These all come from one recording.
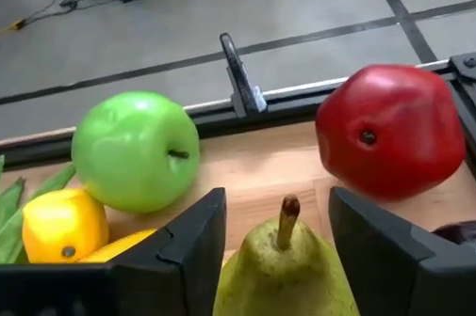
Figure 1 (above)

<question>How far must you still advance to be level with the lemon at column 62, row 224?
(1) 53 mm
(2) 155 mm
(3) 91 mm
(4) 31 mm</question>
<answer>1</answer>
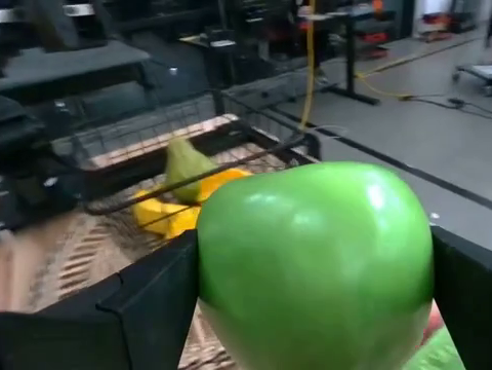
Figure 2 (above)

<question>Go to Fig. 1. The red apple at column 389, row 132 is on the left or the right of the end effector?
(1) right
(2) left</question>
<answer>1</answer>
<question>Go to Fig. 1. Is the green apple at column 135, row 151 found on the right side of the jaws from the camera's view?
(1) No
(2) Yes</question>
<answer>1</answer>
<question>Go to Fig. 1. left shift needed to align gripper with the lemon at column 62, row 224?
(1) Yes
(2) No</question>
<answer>1</answer>
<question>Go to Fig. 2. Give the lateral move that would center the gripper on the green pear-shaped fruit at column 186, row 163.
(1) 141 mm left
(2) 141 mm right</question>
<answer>1</answer>
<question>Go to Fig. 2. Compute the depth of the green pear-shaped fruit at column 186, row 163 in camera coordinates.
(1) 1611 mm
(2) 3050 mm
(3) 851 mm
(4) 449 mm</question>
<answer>4</answer>
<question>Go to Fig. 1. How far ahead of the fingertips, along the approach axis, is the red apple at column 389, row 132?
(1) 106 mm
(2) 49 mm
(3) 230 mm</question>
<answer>2</answer>
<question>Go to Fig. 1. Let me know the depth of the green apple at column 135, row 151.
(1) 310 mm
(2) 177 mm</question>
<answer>2</answer>
